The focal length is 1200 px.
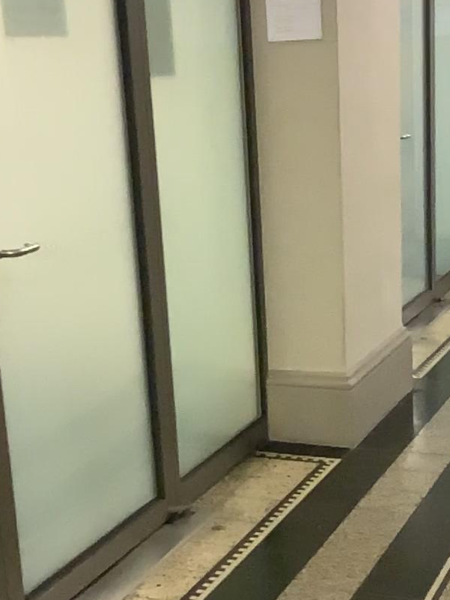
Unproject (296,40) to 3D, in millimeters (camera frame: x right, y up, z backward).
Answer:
(257, 930, -4370)

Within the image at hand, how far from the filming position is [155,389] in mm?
3902

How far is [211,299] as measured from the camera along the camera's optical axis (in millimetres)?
4445

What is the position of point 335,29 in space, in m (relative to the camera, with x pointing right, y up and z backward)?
(0.40, 0.96, -4.33)

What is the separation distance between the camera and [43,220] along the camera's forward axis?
330 centimetres

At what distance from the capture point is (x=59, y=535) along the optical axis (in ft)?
11.3

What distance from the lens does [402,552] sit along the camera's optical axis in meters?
3.59

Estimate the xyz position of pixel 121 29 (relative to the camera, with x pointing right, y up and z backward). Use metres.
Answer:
(-0.30, 0.79, -3.62)

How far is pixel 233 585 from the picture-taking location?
11.3 feet

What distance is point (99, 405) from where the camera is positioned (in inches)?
142

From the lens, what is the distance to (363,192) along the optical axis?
458 cm

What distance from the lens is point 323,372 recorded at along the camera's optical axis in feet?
15.1
